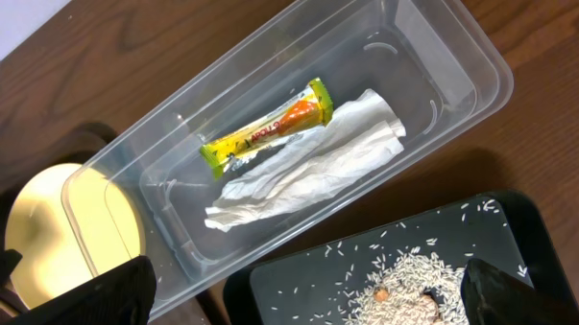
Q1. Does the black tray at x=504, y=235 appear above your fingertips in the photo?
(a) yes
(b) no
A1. a

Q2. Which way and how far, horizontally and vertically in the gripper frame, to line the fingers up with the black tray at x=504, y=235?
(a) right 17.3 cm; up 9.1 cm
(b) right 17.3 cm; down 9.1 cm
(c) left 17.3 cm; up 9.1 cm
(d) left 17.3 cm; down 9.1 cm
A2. b

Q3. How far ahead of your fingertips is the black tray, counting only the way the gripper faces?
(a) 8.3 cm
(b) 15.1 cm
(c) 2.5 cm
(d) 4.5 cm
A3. b

